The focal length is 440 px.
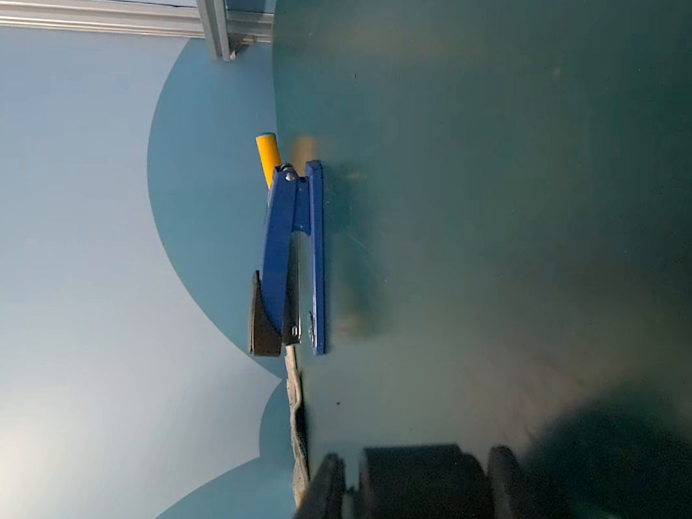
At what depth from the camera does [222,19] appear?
55.9 centimetres

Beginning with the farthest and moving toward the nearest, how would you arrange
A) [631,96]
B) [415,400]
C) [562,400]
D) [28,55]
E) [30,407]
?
[30,407]
[28,55]
[415,400]
[562,400]
[631,96]

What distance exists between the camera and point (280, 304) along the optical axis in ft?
1.156

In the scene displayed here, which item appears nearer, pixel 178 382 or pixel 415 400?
pixel 415 400

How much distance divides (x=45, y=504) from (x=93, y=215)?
0.423m

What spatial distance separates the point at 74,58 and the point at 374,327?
2.296 feet

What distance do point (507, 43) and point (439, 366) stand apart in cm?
9.0

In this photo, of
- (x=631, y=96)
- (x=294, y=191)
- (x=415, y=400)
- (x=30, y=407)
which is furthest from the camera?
(x=30, y=407)

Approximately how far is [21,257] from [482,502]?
804mm

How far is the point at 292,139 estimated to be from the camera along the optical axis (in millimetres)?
508

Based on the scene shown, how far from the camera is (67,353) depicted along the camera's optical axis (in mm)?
745

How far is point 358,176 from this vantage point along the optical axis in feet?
0.713

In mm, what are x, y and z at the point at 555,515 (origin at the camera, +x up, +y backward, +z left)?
(-47, -85, -42)

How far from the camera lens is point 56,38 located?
681 millimetres

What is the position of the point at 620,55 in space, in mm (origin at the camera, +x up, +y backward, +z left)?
(28, -58, -40)

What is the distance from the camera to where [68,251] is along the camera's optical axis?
2.374 ft

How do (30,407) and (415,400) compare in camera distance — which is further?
(30,407)

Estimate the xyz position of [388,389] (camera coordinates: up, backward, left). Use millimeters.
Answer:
(-53, -196, -20)

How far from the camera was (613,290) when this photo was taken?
6.4 cm

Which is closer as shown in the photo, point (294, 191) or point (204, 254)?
point (294, 191)

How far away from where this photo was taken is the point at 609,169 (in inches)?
2.45

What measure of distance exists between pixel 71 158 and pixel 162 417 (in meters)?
0.404

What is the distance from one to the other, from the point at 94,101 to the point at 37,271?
0.250 m
